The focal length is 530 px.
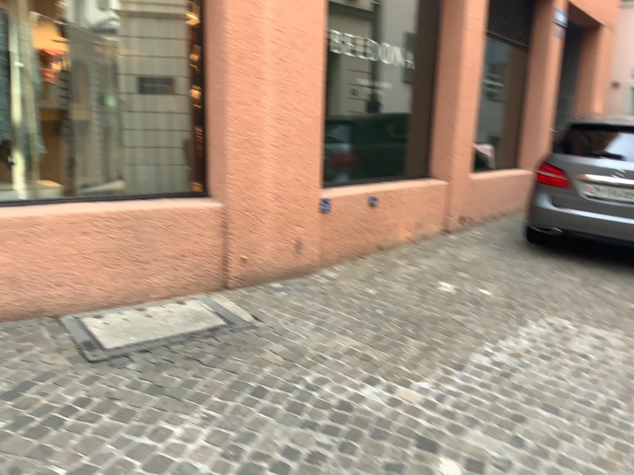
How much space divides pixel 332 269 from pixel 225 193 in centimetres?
123

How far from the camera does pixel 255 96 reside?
372cm

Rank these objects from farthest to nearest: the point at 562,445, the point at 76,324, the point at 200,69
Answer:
the point at 200,69, the point at 76,324, the point at 562,445

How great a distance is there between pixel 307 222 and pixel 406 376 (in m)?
1.72

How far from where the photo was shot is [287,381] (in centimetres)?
266

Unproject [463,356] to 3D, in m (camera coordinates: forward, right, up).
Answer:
(3.17, 0.91, -0.72)

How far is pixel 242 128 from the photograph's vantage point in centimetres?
374

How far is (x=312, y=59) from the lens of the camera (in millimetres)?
3930

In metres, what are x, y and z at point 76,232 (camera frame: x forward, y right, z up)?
(3.24, -1.45, 0.03)

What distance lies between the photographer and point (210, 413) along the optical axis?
2.31 m

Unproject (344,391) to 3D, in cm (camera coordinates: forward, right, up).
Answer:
(263, 16, -77)

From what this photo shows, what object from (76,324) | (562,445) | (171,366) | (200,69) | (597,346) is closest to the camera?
(562,445)

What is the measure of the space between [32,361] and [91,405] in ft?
1.84

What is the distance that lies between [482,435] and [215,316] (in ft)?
5.74

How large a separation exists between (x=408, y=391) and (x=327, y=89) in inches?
115

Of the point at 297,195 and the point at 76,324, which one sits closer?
the point at 76,324

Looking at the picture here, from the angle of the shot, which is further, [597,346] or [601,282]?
[601,282]

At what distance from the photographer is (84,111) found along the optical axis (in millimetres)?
3572

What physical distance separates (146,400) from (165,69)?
8.14 feet

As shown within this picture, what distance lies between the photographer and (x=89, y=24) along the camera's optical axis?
3.48 metres

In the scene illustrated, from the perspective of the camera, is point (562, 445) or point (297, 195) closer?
point (562, 445)

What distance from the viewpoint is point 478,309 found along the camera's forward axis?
3961 millimetres

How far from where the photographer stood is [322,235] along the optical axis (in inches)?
174
